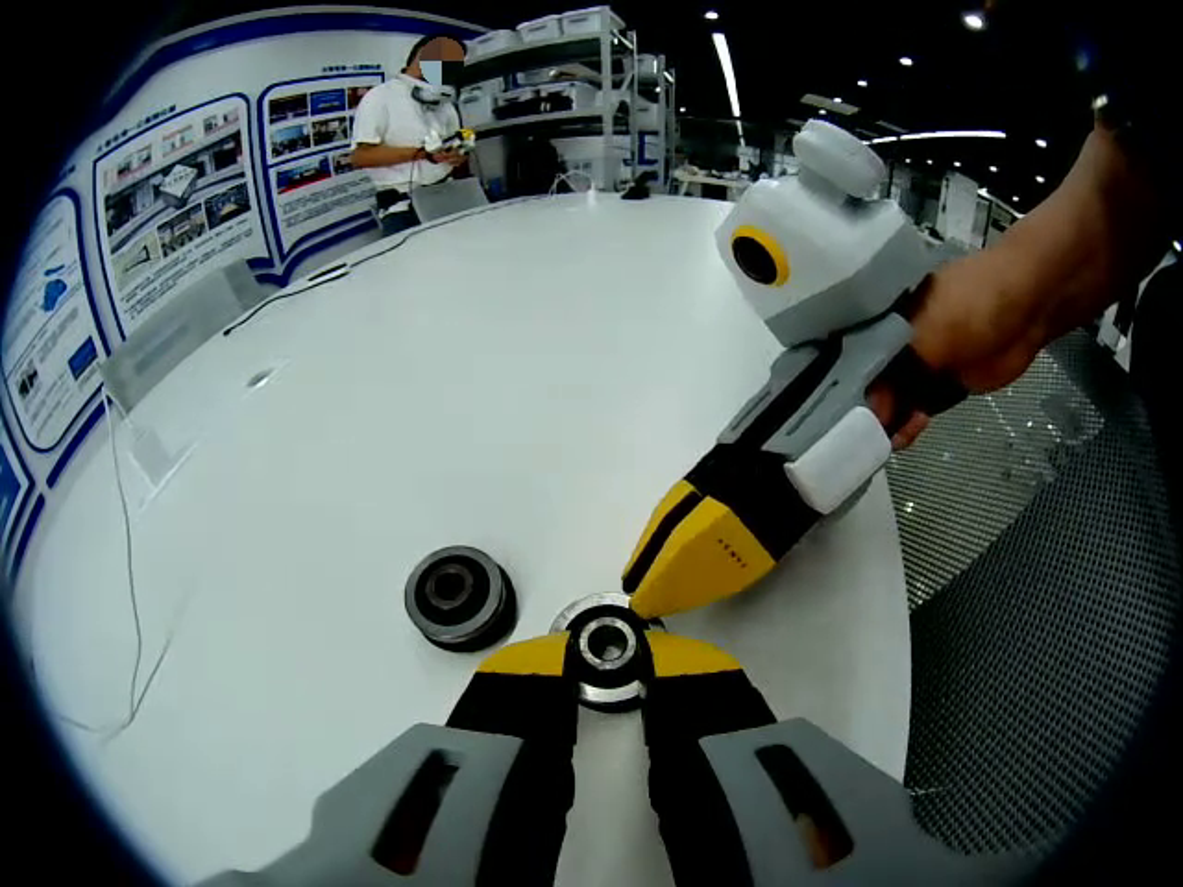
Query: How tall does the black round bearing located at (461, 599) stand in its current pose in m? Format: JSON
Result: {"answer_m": 0.022}
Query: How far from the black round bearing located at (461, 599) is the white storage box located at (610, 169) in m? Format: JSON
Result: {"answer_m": 2.538}
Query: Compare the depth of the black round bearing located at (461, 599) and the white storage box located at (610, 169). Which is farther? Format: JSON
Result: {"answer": "white storage box"}
